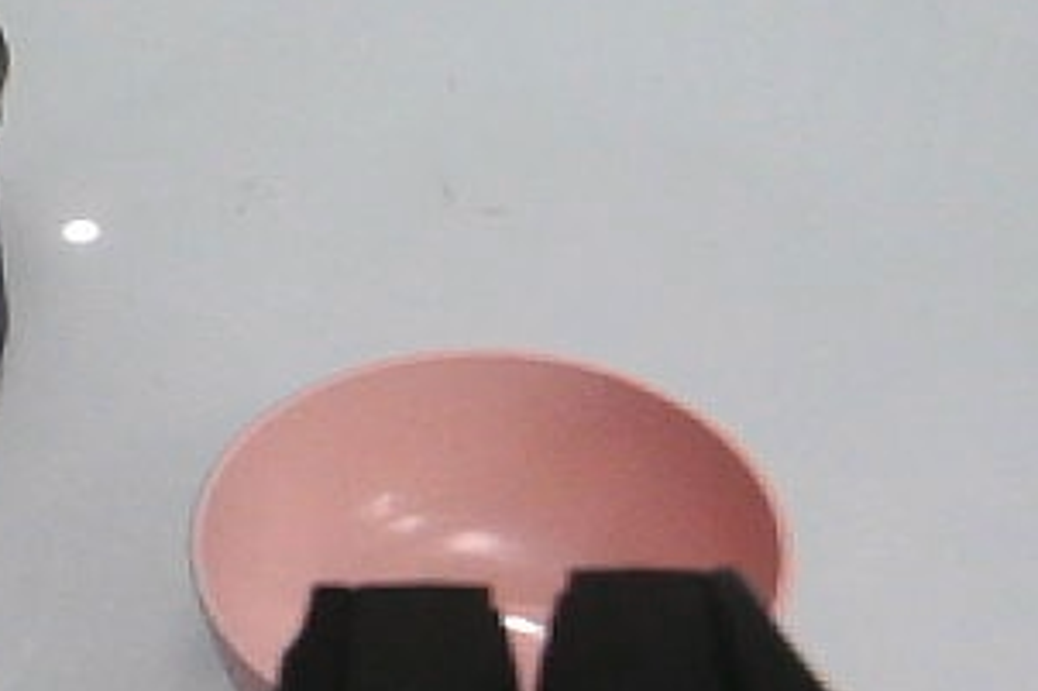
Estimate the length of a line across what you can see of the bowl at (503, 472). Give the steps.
Real span ≈ 13.2 cm
Edge pixels: (193, 531), (777, 517)
Apparent span = √((777 − 193)² + (531 − 517)²) = 584 px
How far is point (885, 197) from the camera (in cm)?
63.7
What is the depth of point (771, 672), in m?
0.099
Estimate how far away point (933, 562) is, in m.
0.461
